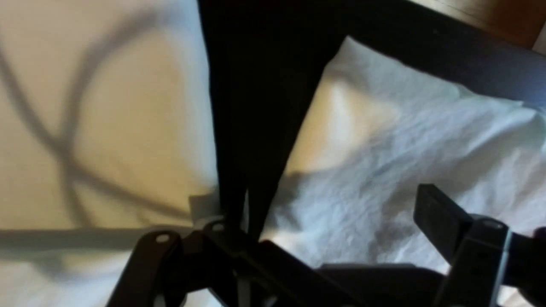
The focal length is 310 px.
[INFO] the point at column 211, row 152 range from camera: 13.9 centimetres
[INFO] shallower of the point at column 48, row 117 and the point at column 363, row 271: the point at column 363, row 271
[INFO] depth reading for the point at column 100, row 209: 13.5 centimetres
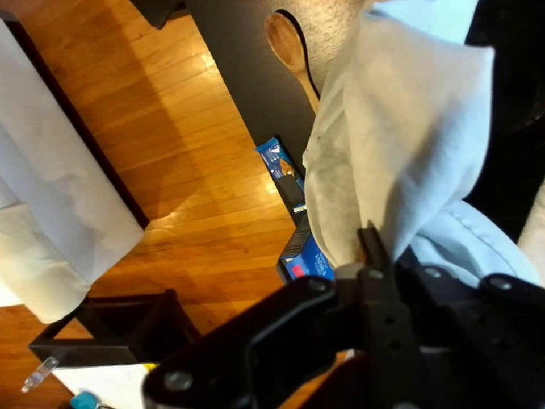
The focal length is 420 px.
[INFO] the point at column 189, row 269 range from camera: 224.7 centimetres
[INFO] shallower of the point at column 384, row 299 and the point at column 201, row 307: the point at column 384, row 299
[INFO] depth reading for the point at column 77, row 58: 176.0 centimetres
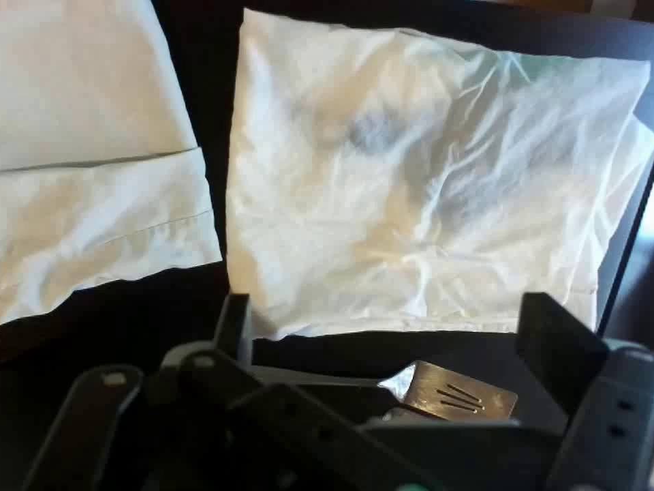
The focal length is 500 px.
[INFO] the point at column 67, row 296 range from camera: 34.8 centimetres
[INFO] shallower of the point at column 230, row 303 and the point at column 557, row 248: the point at column 230, row 303
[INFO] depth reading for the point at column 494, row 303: 47.2 centimetres
